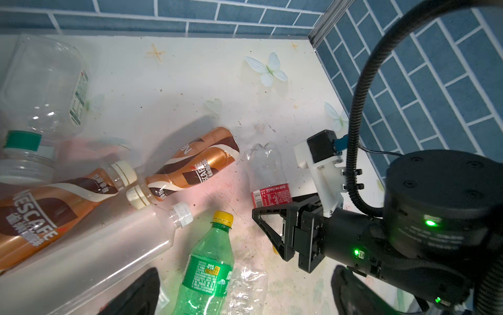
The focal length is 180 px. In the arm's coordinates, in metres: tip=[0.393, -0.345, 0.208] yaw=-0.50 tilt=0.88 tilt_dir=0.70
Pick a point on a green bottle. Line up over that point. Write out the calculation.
Green bottle: at (209, 267)
Where the gripper would land: (193, 254)
Gap right in the picture ≈ 0.017 m
Gap up in the picture ≈ -0.012 m
Picture right, in the arm's axes = (cos(yaw), sin(yaw)) = (cos(-0.50), sin(-0.50)) = (0.878, -0.479)
Picture up, in the arm's axes = (-sin(yaw), cos(yaw)) = (0.479, 0.878)
Move = gap right × picture right + gap up × picture up = 0.017 × (0.878, -0.479) + (-0.012) × (0.479, 0.878) = (0.009, -0.019) m
Target = tip + move = (0.393, -0.345) + (0.009, -0.019) = (0.402, -0.364) m
Distance to move = √(0.009² + (-0.019)²) = 0.021 m
Already lined up (within 0.02 m)? 0.021 ≥ 0.02, so no
